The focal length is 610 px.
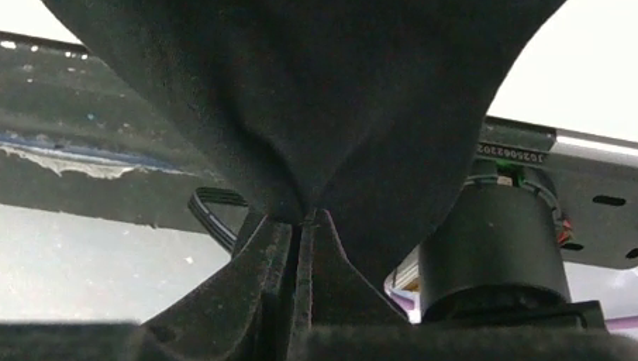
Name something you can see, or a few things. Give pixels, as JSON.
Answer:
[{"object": "black cloth", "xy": [306, 14]}]

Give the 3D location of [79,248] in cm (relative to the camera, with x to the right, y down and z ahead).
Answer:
(-14.1, 4.0, 36.4)

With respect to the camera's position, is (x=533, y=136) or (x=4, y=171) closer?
(x=533, y=136)

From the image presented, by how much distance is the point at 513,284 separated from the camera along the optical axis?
237mm

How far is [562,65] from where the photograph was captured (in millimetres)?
237

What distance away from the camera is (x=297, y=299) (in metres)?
0.09

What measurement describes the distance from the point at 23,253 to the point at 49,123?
0.13m

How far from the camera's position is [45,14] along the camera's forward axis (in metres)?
0.23

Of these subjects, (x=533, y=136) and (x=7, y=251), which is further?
(x=7, y=251)

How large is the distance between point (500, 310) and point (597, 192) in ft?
0.29

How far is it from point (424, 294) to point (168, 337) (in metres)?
0.20

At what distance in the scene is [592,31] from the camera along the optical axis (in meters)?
0.22

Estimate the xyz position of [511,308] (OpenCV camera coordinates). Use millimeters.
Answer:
(74, 49, 238)

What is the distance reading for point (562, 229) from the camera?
0.30 m

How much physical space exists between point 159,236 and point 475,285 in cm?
18.6

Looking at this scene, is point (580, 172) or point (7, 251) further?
point (7, 251)

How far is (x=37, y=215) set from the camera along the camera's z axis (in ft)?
1.11

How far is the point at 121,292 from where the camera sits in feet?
1.32
